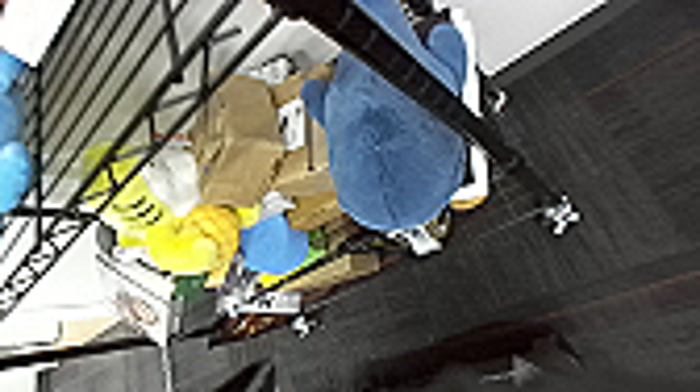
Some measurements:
1. What's the range from the camera to the spot at <256, 243>? [inches]
26.3 inches
2. How far is the spot at <635, 356> away from the spot at <189, 173>? [inches]
39.8 inches
3. How much distance separates the camera from the spot at <168, 310>? [inches]
29.3 inches
4. Tell me the distance from the viewpoint to the spot at <189, 173>. [inches]
19.9 inches
5. Distance of the spot at <256, 243> relative to the spot at <535, 131>? [inches]
32.4 inches
